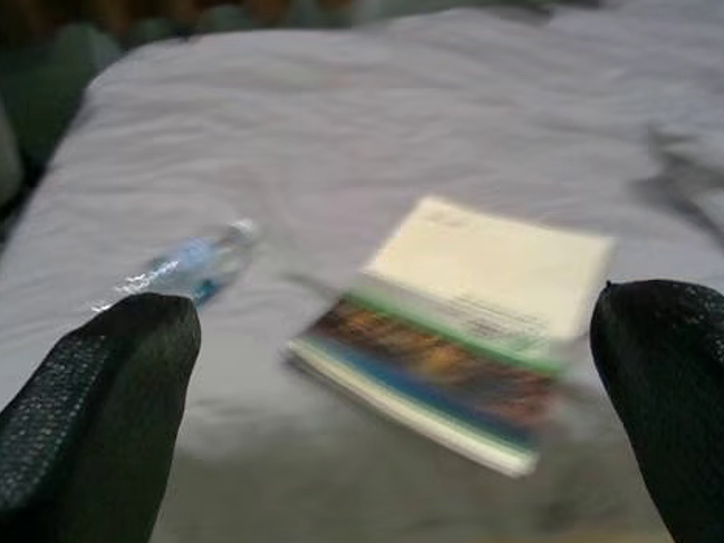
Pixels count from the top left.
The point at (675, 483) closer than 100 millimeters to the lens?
yes
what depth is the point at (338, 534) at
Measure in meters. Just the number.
0.546
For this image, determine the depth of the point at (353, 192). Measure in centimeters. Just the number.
76.8
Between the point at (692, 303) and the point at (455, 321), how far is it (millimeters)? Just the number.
488
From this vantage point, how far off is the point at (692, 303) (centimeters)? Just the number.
8.1
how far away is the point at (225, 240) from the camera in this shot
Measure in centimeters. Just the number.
67.4
